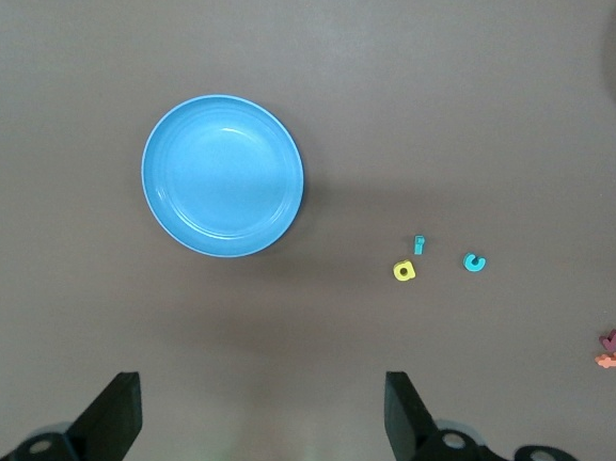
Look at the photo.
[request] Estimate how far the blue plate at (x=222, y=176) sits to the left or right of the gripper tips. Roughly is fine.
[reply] left: 8 cm
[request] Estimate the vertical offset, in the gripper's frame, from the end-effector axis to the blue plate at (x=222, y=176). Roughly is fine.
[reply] up: 9 cm
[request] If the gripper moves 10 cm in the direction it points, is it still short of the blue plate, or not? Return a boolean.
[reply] true
